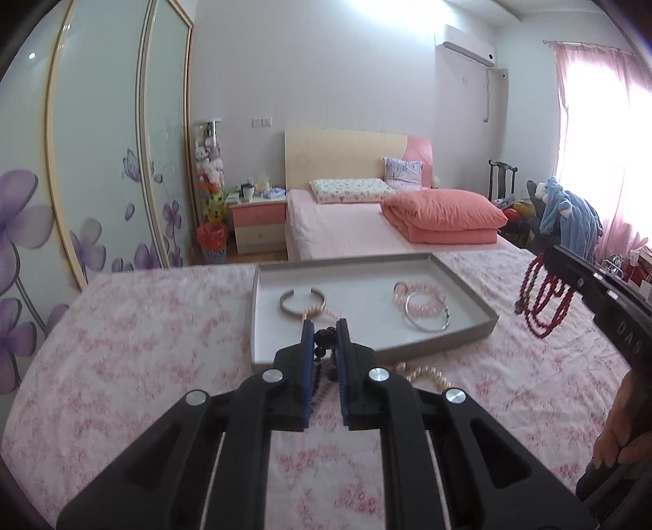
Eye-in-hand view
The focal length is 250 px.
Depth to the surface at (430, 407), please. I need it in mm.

I'd estimate 63 mm.

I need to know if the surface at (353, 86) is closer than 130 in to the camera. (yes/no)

yes

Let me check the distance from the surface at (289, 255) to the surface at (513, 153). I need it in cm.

The distance is about 287.5 cm.

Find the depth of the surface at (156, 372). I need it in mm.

I'd estimate 235 mm.

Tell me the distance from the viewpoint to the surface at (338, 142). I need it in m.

Looks like 2.070 m.

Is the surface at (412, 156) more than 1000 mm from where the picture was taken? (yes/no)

yes

